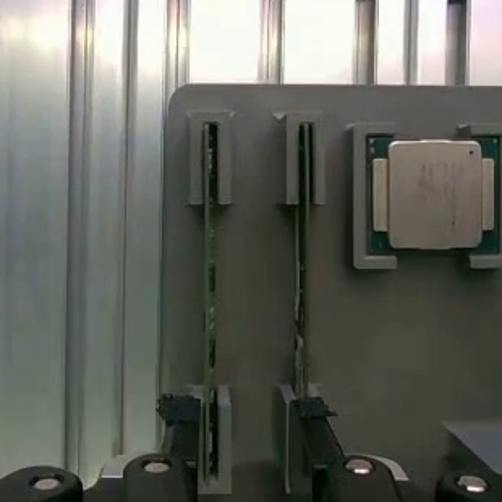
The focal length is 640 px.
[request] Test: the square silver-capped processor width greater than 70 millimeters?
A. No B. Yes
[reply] A. No
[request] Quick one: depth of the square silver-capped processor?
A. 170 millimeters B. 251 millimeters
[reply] B. 251 millimeters
